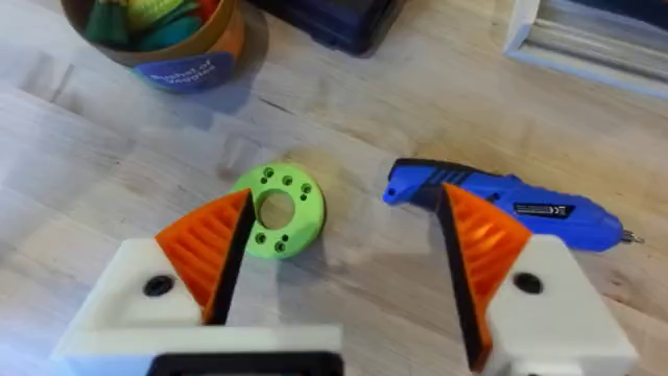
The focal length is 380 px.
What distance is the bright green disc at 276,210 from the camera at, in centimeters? 36.2
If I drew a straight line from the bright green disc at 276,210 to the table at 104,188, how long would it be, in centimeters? 17.1
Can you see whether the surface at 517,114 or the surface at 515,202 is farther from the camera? surface at 517,114
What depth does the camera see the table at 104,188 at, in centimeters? 37.3
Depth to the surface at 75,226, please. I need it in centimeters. 36.6
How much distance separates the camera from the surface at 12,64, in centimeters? 40.4
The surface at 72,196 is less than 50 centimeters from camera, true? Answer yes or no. yes
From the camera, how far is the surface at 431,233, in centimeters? 35.8
